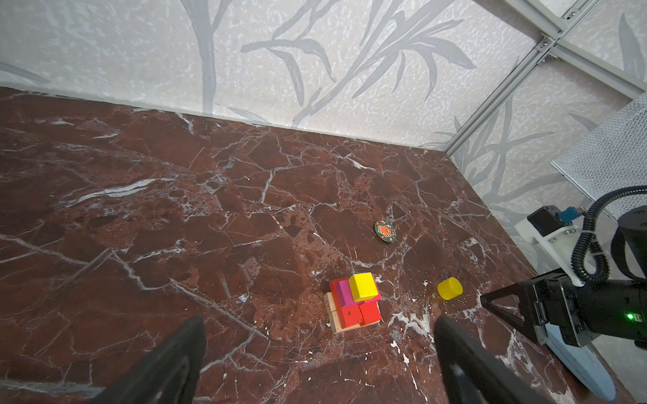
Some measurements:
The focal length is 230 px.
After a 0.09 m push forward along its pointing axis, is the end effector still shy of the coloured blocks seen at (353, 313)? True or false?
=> True
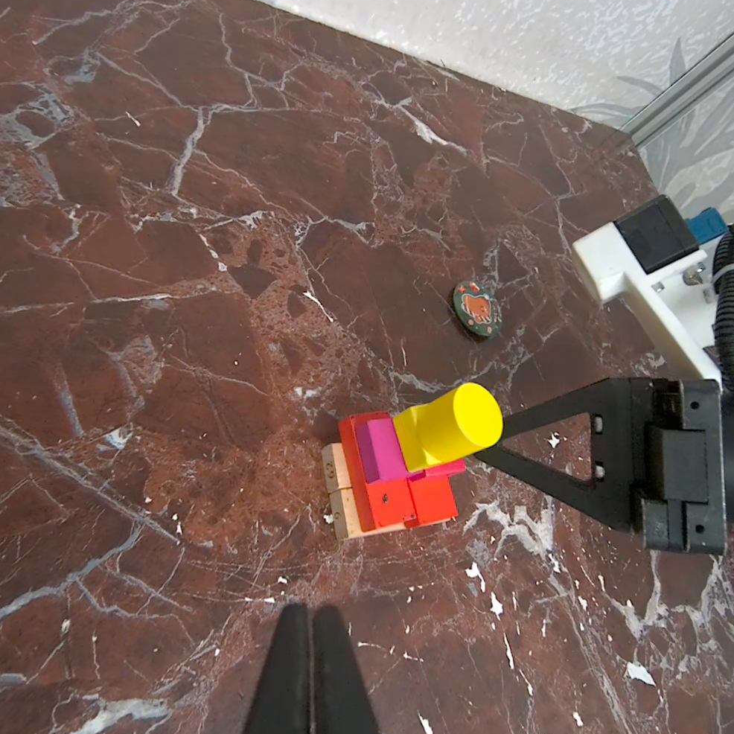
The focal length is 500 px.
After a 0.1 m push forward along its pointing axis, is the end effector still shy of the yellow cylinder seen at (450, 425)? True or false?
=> True
